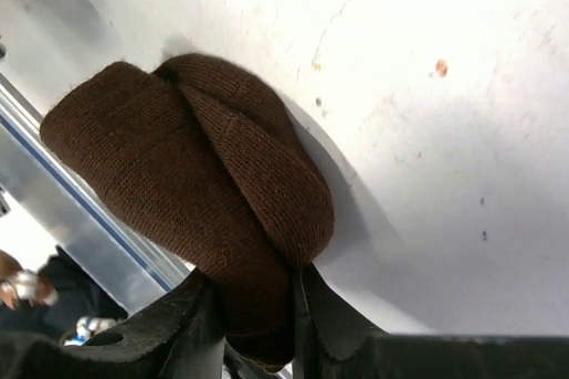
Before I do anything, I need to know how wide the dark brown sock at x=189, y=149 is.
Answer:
0.046 m
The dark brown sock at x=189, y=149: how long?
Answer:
0.073 m
